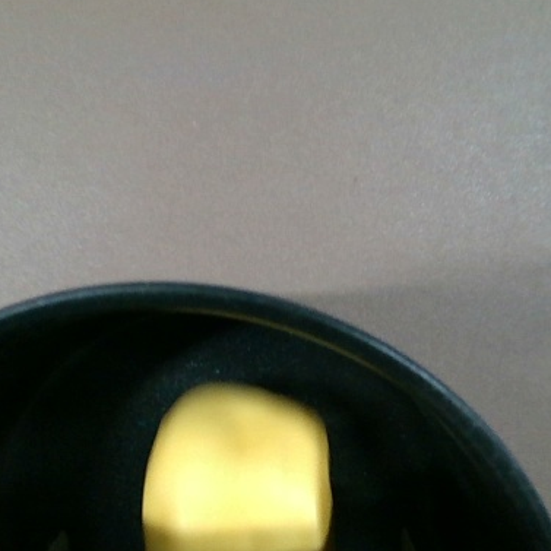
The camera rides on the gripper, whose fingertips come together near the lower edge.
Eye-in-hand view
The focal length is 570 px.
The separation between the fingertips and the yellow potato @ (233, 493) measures 25 millimeters.
